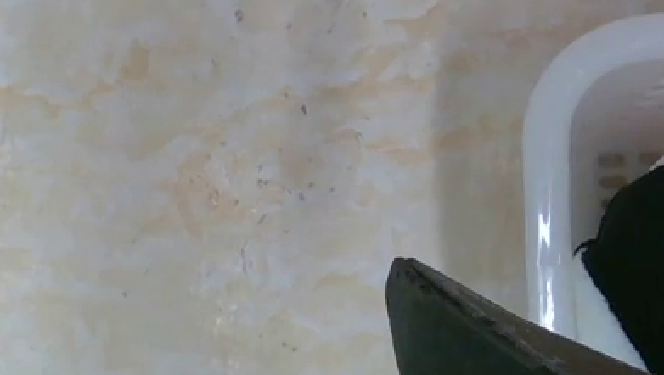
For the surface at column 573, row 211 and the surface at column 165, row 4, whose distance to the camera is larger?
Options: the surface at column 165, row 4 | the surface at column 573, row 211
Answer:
the surface at column 165, row 4
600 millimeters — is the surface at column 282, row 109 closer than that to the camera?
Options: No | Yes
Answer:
Yes
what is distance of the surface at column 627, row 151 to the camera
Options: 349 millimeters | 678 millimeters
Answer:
349 millimeters
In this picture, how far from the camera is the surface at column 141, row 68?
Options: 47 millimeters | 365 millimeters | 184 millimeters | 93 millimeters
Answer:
365 millimeters
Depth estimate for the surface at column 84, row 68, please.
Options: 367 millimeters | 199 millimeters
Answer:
367 millimeters
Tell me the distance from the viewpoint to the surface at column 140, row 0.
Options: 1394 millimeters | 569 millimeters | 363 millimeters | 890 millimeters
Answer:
363 millimeters
